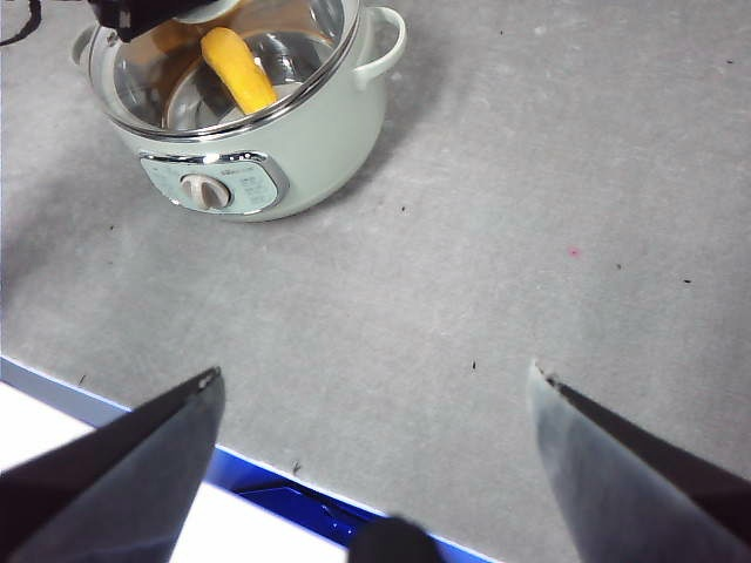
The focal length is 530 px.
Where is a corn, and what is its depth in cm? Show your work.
Position in the image: (237, 69)
Opposite edges: (221, 80), (254, 58)
Span in pixels = sqrt((254 - 221)^2 + (80 - 58)^2) = 40 px
True span: about 3.7 cm
Distance from the camera = focal length * true span / span in pixels = 530 * 3.7 / 40 = 49.0 cm
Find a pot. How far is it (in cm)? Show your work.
Position in the image: (316, 128)
Opposite edges: (103, 111), (384, 111)
Span in pixels = 384 - 103 = 281 px
True span: about 23.6 cm
Distance from the camera = focal length * true span / span in pixels = 530 * 23.6 / 281 = 44.5 cm
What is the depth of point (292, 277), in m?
0.487
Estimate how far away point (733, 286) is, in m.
0.425
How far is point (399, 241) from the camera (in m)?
0.487
